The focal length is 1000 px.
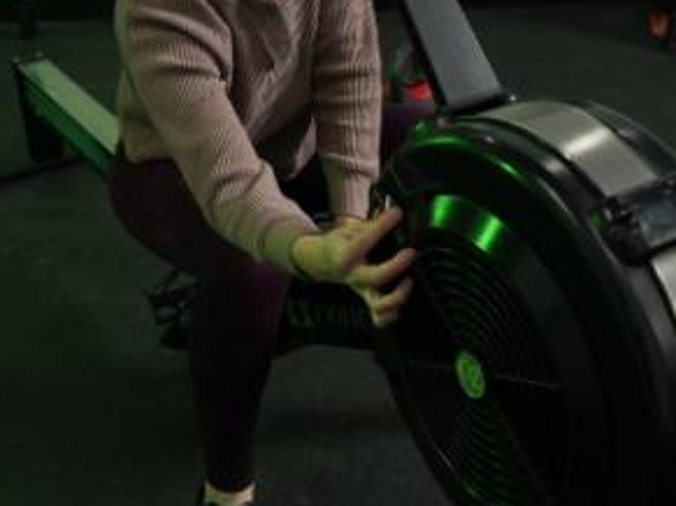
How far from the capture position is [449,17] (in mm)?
1068

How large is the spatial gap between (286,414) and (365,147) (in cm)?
53

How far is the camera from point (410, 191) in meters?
0.85

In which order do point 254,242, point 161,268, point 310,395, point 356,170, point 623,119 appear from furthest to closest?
point 161,268 > point 310,395 > point 356,170 > point 254,242 > point 623,119

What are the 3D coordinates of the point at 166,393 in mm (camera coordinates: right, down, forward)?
(-296, 239, 1728)

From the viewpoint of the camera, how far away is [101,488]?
5.01 feet

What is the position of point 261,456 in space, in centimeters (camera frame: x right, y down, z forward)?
(-12, 31, 156)

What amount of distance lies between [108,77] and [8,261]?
4.06ft

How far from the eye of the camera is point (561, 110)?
2.61 feet

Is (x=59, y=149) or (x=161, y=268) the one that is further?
(x=59, y=149)

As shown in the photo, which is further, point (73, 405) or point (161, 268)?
point (161, 268)

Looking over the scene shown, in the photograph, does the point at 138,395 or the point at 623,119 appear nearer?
the point at 623,119

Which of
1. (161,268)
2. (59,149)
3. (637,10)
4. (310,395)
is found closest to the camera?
(310,395)

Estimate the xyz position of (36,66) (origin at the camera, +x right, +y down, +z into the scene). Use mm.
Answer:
(-736, -457, 2396)

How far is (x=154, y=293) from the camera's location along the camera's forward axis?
1.91m

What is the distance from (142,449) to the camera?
1602 mm

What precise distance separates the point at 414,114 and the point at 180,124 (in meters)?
0.48

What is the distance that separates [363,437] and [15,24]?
9.69 feet

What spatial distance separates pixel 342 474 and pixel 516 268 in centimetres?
85

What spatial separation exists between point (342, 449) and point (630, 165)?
94 centimetres

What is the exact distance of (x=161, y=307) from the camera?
179 centimetres

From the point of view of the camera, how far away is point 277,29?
121 cm

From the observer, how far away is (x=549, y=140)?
0.76 metres
